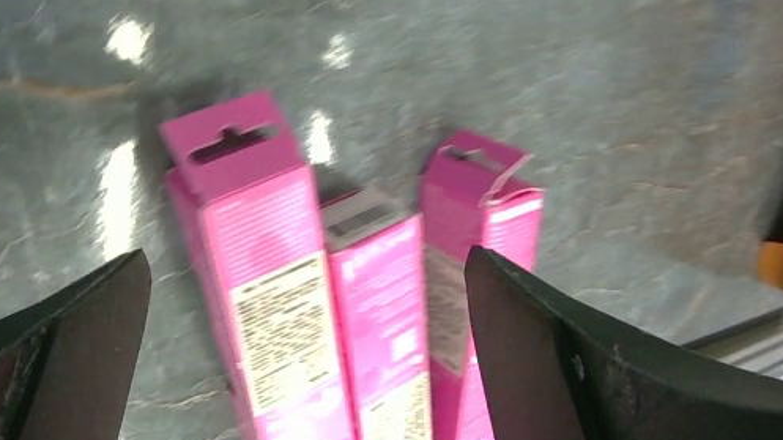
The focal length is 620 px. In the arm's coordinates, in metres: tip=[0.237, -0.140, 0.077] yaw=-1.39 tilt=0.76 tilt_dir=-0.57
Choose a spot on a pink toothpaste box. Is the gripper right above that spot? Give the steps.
Pink toothpaste box: pixel (238, 178)
Spot straight below the gripper: (236, 215)
Offset right in the image ~ 0.003 m
Offset up in the image ~ 0.010 m
Image right, in the arm's axes = (cos(yaw), sin(yaw)) = (cos(-1.39), sin(-1.39)) = (0.180, -0.984)
Image up, in the arm's axes = (-sin(yaw), cos(yaw)) = (0.984, 0.180)
Move = offset right * image right + offset up * image up = 0.003 * (0.180, -0.984) + 0.010 * (0.984, 0.180) = (0.010, -0.001) m
New position = tip + move = (0.237, -0.140) + (0.010, -0.001) = (0.247, -0.141) m
Length of the move = sqrt(0.010**2 + (-0.001)**2) = 0.010 m
Lined up (within 0.02 m)? 0.010 < 0.02, so yes
